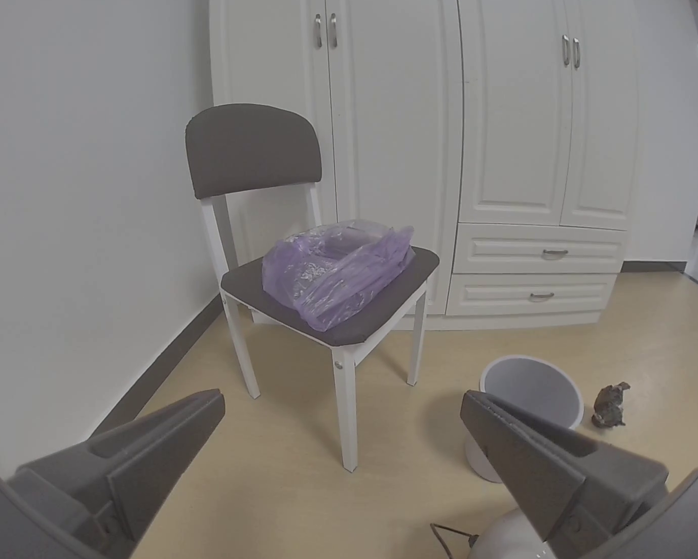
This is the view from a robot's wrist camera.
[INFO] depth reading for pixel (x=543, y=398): 20.4 inches
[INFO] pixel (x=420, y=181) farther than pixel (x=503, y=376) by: 8.4 inches
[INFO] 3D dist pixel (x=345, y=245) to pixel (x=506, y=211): 23.3 inches
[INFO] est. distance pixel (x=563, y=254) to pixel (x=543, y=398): 23.0 inches
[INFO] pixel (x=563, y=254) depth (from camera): 32.1 inches
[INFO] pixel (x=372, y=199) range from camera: 32.0 inches
